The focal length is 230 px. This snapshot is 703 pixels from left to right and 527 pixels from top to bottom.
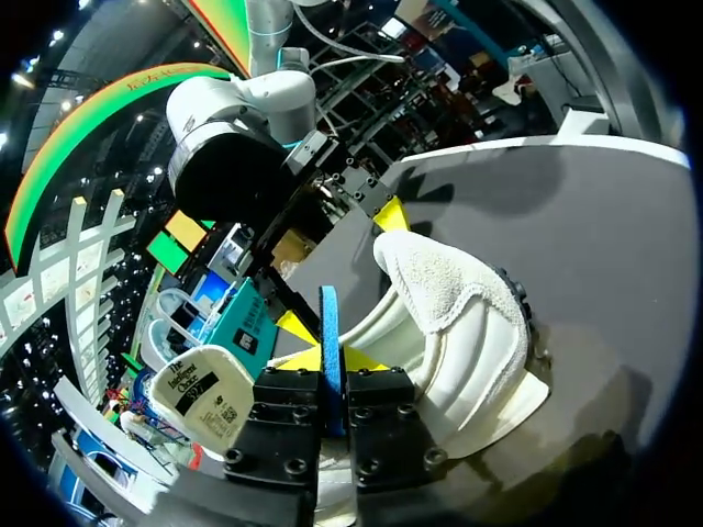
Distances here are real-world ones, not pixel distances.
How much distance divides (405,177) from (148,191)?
24.126 ft

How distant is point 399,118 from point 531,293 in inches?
93.89

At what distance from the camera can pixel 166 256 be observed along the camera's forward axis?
5.915 meters

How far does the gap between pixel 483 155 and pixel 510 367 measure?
1.249ft

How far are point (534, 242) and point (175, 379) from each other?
0.924ft

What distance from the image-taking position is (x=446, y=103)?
191.2 centimetres

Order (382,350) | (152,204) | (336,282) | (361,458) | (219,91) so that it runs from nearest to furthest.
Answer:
(361,458)
(382,350)
(219,91)
(336,282)
(152,204)

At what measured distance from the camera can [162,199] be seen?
5426mm

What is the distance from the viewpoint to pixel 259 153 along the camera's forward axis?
0.134 m

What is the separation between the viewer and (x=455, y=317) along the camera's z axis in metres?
0.073

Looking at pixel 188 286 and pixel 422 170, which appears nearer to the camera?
pixel 422 170

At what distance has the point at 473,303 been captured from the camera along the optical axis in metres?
0.074

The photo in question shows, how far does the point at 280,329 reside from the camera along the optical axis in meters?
0.569

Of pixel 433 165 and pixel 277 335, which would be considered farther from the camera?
pixel 277 335

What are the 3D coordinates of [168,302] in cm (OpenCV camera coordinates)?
(-448.3, 107.0, 474.2)

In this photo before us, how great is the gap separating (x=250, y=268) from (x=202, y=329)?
19.190 ft

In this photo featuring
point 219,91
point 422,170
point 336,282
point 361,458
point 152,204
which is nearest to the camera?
point 361,458

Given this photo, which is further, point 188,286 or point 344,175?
point 188,286

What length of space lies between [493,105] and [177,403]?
3.648 m

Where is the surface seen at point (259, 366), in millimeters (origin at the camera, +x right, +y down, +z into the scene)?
(-171, 219, 430)

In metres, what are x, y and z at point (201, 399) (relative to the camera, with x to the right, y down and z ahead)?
(-0.081, 0.080, 0.099)

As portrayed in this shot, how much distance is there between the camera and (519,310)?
7.8cm

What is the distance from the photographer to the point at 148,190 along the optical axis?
15.639ft
